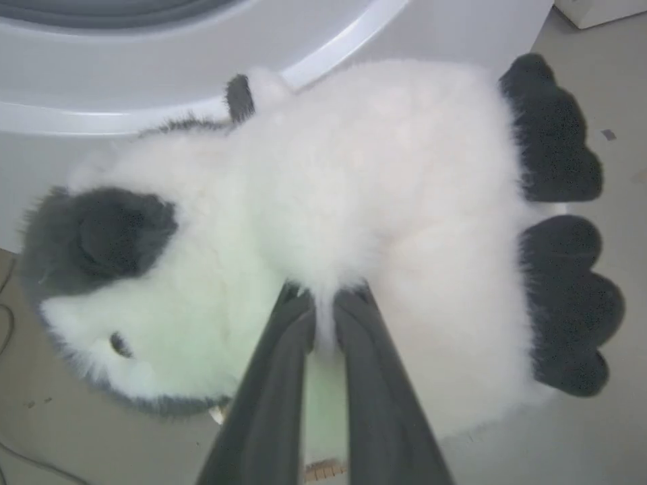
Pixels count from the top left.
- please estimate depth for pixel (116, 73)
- about 25.1 centimetres
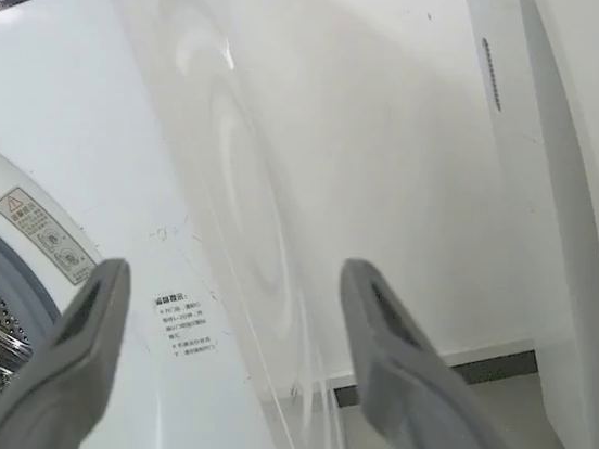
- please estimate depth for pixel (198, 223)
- about 33.9 centimetres
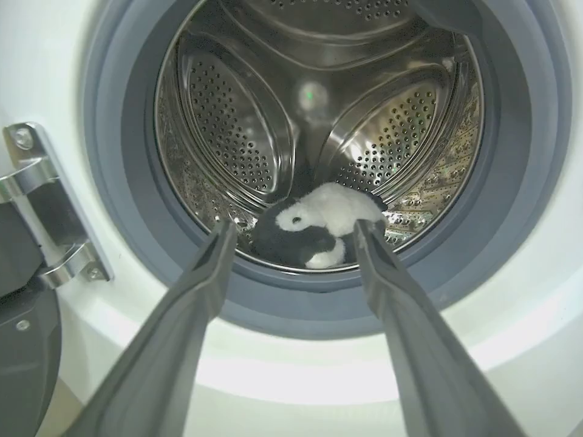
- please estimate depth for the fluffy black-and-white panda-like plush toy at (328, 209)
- about 45.9 centimetres
